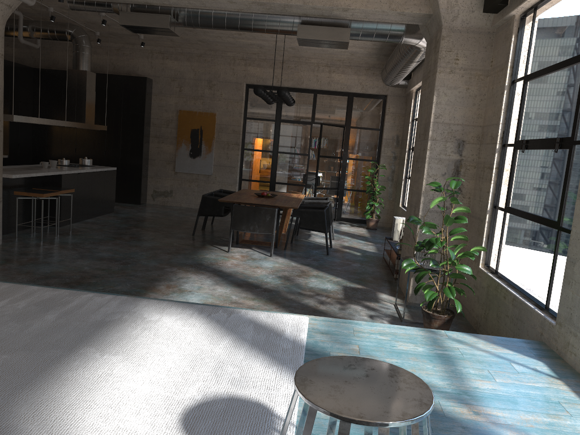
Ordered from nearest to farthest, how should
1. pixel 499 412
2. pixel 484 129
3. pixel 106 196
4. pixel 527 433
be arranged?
pixel 527 433, pixel 499 412, pixel 484 129, pixel 106 196

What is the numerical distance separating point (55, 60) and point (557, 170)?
12.0 meters

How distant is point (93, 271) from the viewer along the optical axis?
6050 millimetres

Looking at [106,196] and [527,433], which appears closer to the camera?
[527,433]

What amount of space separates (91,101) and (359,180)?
6272 mm

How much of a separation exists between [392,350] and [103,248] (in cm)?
526

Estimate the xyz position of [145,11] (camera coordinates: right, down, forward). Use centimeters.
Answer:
(-192, -275, 670)

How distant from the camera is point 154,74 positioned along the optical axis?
1211 centimetres

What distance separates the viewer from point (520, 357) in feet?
10.8

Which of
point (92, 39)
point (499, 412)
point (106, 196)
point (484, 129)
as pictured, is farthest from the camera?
point (92, 39)

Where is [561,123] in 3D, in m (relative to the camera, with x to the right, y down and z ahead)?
(2.08, -0.72, 3.84)

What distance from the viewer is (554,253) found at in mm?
3721

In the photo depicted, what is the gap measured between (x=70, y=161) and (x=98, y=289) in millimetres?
7824

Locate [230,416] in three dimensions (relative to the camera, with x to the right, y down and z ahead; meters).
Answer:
(-0.26, 0.89, 2.25)

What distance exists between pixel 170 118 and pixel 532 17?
919cm

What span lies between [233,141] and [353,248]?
186 inches

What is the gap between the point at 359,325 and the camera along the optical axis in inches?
142

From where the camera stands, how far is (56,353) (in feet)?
8.88

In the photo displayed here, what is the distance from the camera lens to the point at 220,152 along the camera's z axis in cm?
1223

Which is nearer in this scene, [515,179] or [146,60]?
[515,179]

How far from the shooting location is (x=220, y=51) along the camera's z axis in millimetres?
11890

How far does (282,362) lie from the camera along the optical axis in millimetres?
2861
